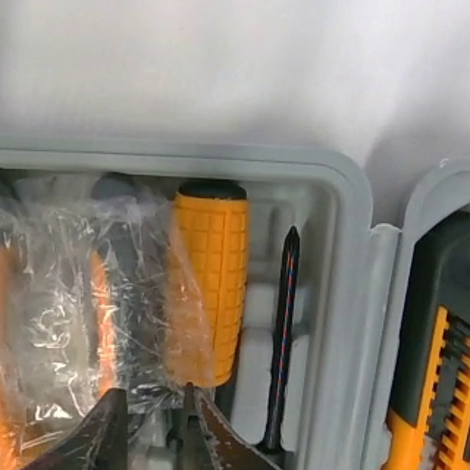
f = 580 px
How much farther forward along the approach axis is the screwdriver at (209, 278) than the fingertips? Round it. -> Close to 2cm.
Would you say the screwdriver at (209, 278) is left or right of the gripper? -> Looks like right.
